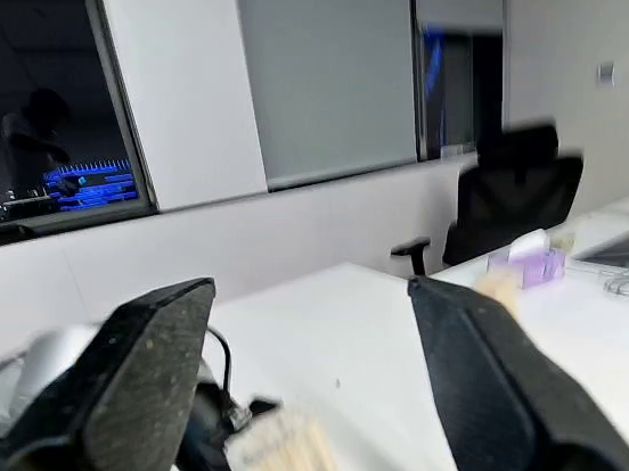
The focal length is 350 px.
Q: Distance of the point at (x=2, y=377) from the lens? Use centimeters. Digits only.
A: 24.2
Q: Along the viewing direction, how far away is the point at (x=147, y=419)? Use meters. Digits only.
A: 0.062
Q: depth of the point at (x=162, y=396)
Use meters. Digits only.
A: 0.067
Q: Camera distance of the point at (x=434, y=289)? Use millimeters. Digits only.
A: 81
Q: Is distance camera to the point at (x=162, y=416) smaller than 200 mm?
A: yes
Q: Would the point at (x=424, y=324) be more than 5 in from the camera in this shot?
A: no
